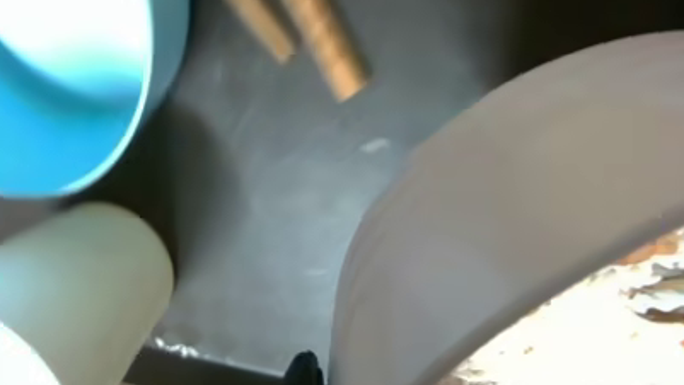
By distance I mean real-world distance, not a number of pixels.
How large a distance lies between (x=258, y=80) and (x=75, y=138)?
0.07 meters

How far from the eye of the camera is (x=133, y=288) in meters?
0.20

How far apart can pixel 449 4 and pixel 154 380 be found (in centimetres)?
21.3

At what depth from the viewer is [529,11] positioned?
0.17 meters

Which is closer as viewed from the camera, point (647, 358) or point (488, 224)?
point (488, 224)

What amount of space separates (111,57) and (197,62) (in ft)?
0.11

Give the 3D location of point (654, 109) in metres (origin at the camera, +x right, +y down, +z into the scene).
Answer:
(0.039, -0.010, 0.070)

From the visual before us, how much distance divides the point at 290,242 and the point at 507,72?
3.97 inches

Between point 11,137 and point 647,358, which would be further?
point 11,137

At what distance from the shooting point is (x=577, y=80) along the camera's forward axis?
0.09 metres

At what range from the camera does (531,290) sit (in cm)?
5.8

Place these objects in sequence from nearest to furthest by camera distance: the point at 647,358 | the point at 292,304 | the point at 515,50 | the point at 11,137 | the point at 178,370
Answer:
the point at 647,358 → the point at 515,50 → the point at 11,137 → the point at 292,304 → the point at 178,370

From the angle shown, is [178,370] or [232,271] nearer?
[232,271]

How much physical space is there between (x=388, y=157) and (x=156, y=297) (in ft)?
0.35

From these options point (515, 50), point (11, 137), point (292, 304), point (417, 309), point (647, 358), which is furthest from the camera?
point (292, 304)

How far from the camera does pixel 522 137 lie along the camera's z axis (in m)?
0.08

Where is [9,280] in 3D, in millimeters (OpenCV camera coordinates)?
(-102, 27, 166)

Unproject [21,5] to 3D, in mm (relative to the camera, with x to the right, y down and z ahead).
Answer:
(-117, -68, 198)

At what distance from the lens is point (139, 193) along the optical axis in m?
0.22

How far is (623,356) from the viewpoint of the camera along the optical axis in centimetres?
14.0

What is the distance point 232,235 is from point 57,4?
0.349 ft

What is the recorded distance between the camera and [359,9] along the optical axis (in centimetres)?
17.5

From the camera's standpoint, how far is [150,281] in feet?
0.70
